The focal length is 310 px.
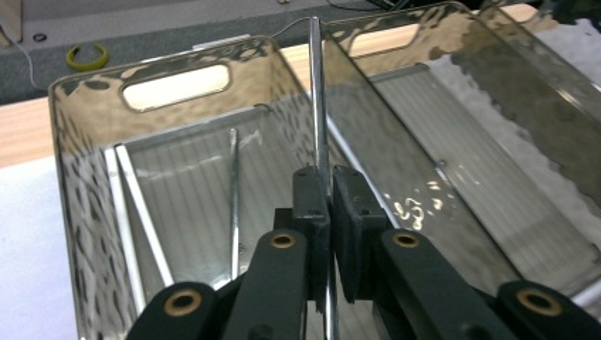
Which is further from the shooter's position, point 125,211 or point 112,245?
point 125,211

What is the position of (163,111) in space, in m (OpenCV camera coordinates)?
(-0.115, -0.050, 0.260)

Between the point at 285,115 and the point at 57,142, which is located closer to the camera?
the point at 57,142

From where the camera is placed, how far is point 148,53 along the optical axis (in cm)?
122.6

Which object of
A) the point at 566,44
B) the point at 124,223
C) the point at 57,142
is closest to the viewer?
the point at 57,142

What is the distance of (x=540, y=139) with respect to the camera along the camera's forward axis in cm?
27.1

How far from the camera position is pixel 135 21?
1.320 meters

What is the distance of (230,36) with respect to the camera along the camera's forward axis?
1.347 meters

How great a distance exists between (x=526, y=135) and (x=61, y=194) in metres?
0.358

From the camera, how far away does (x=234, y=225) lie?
0.770ft

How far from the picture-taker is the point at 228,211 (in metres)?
0.241

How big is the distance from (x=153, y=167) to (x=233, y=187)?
6.8cm

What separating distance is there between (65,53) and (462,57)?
1.412 meters

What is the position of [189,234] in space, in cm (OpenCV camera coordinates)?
(-8.1, 4.8, 22.8)

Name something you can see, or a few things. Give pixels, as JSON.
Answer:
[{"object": "thin metal rod", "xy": [316, 92]}]

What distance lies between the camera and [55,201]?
231 mm

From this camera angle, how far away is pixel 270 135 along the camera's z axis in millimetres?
283

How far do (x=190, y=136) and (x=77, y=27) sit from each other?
1.399 m
